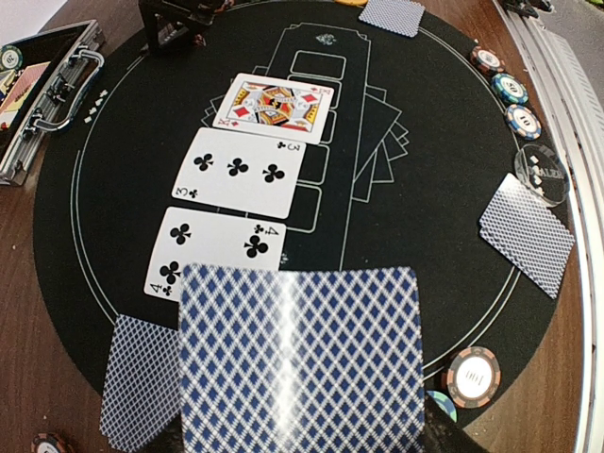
Pixel (535, 279) is how far from the camera, in cm? A rough figure will do. Digits only. -> 19
Can you tell how far pixel (463, 382) is from the camera, in cm? A rough figure will do. Digits only. -> 16
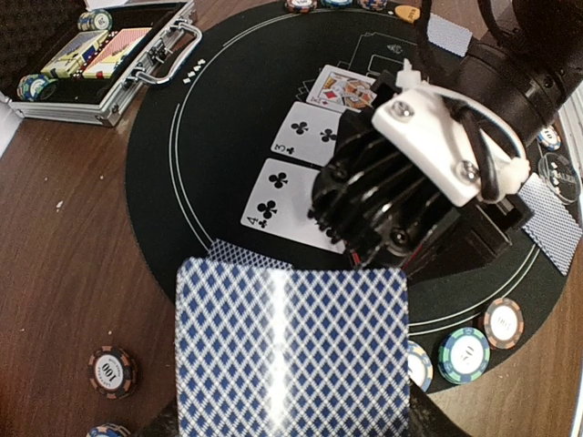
Pixel (276, 357) is how far from the camera, in cm? A rough figure will do. Digits only. -> 7
Can you tell how far pixel (552, 244) is from the camera, in cm? A rough figure will do. Digits only. -> 22
